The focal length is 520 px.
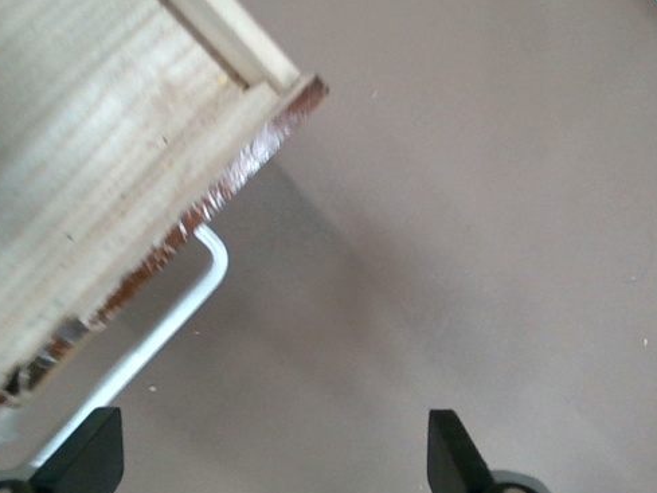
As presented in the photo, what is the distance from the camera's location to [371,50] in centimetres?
41.5

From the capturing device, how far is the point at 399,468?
0.487 meters

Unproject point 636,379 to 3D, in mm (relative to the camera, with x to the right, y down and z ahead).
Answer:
(326, 141, 563)

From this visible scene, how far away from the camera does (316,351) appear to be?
17.40 inches

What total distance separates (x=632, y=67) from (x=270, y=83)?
0.415 meters

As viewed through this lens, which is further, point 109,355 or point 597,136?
point 597,136

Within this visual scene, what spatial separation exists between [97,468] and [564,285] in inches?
18.78

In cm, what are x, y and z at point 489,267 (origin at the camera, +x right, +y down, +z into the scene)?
(14.7, 2.0, 48.3)

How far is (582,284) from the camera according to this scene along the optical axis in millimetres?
519

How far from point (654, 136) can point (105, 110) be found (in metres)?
0.509

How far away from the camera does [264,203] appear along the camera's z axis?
16.05 inches

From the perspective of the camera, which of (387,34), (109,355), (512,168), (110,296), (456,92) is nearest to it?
(110,296)

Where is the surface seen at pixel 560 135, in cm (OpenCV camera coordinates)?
(21.3, -10.3, 48.4)

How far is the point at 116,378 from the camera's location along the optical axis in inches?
15.47

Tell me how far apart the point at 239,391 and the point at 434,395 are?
0.182 meters

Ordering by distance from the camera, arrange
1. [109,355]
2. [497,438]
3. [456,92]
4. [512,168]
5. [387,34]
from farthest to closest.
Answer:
[497,438] → [512,168] → [456,92] → [387,34] → [109,355]

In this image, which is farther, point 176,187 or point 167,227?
point 176,187

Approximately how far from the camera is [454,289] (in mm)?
475

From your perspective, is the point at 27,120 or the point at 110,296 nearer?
the point at 110,296

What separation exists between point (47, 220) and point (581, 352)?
49.9cm

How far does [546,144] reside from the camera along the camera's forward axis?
1.577 ft

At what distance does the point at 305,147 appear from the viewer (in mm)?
411

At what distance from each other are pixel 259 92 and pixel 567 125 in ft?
1.152
